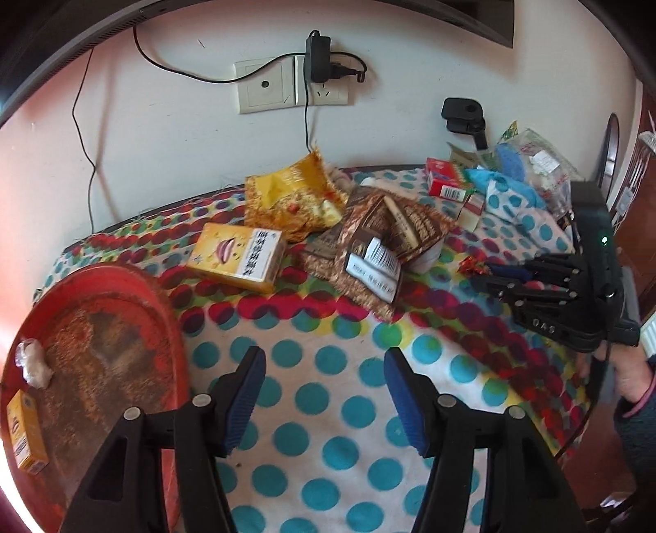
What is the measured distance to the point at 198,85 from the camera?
239mm

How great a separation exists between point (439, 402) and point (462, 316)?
168mm

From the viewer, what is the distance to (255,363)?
99 millimetres

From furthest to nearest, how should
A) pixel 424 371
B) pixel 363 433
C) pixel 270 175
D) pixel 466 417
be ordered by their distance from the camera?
pixel 270 175 → pixel 424 371 → pixel 363 433 → pixel 466 417

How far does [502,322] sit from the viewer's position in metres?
0.206

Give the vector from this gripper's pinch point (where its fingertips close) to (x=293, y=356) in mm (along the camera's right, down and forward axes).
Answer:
(-23, 22, 59)

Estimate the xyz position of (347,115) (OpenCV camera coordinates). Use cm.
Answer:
(3.9, -27.7, 34.7)

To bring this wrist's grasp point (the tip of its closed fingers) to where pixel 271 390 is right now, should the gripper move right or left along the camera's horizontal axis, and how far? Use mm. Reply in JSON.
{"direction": "left", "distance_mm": 38}

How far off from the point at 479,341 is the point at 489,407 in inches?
2.56

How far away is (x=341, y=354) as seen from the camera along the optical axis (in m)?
0.191

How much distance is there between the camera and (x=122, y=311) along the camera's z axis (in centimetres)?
20.8

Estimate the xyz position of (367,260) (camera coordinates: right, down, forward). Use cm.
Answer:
(3.3, -1.7, 18.7)

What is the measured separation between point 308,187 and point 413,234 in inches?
4.71

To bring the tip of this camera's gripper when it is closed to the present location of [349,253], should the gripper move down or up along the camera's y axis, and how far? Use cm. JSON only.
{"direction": "up", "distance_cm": 5.9}

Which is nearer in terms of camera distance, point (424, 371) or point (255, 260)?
point (424, 371)

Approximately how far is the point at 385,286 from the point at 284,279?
10.0 centimetres

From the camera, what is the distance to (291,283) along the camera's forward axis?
236 mm

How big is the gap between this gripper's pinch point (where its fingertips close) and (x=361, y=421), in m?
0.072

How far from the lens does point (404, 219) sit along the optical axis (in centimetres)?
19.9

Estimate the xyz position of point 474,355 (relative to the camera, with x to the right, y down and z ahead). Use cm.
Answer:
(13.1, 6.3, 18.5)

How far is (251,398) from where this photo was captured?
0.089 metres

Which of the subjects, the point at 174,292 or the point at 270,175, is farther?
the point at 270,175

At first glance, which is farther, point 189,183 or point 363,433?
point 189,183

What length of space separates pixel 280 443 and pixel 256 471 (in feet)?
0.091

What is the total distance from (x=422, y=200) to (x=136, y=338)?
1.304 feet

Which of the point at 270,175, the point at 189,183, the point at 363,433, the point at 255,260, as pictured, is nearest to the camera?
the point at 363,433

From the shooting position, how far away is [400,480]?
0.125 m
